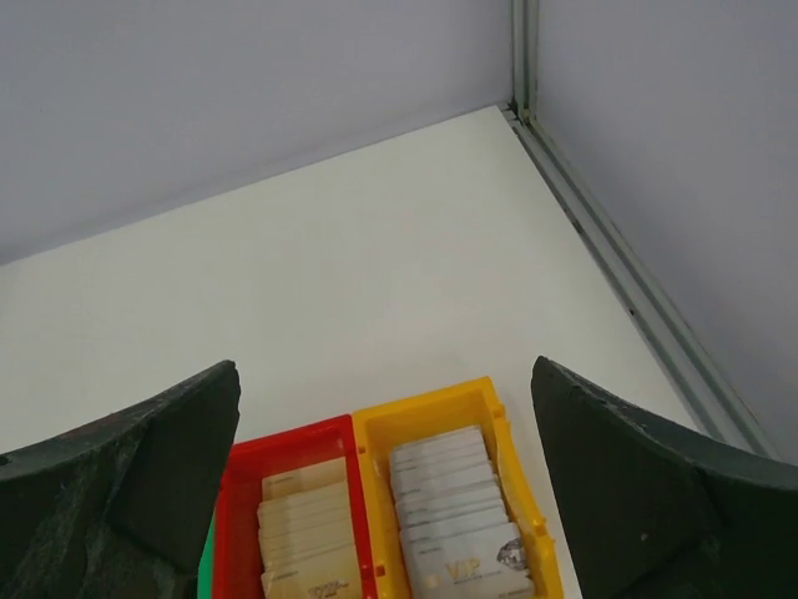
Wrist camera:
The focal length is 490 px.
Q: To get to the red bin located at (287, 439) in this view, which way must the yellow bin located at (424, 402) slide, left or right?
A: left
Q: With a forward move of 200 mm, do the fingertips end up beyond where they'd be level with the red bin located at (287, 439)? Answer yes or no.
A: yes
